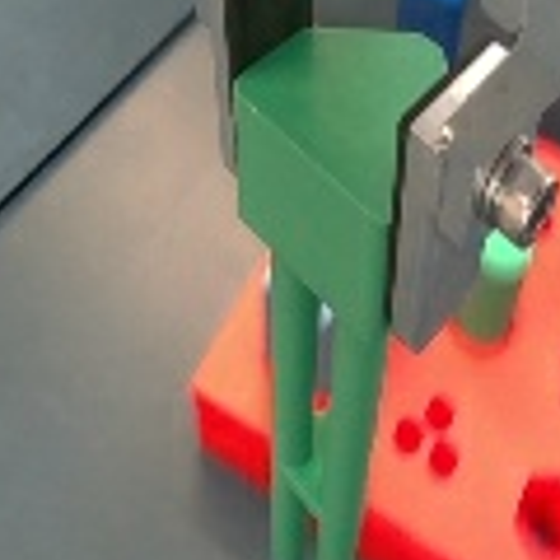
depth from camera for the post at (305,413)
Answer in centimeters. ~19.9 cm
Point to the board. (497,515)
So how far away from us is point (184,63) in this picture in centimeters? ~58.8 cm
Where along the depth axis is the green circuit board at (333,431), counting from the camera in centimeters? Green circuit board not found
